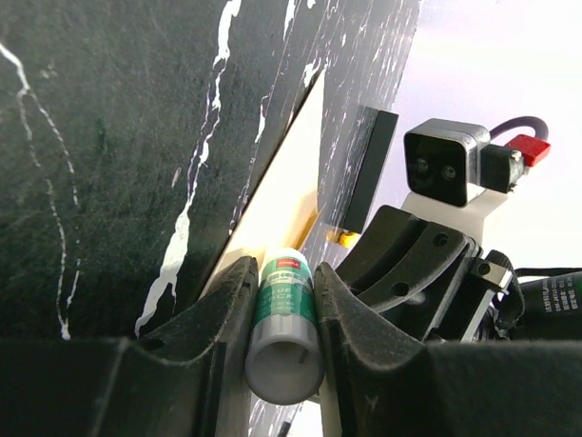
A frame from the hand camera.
### distance pixel (319, 106) and pixel (165, 21)
(Unit: cm)
12.8 cm.

### distance pixel (531, 304) and pixel (468, 336)
(Unit: cm)
6.5 cm.

### distance pixel (577, 315) and pixel (68, 152)
(Unit: cm)
26.2 cm.

### Say the depth of pixel (531, 304). (Unit: cm)
24.1 cm.

### Does pixel (468, 336) lie farther from the camera than pixel (37, 176)?
Yes.

